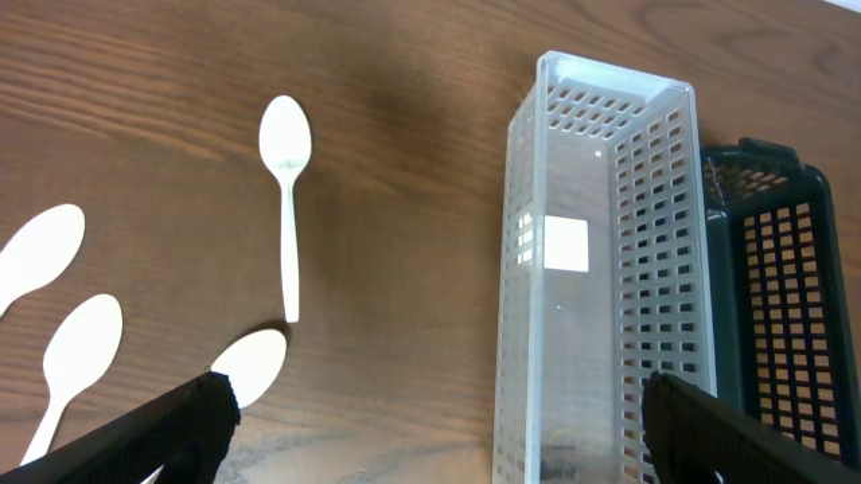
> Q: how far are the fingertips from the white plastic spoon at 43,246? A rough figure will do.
about 32 cm
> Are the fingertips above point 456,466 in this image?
yes
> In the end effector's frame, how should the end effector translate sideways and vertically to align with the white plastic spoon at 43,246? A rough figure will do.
left: 26 cm and down: 6 cm
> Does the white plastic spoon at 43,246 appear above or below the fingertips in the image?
above
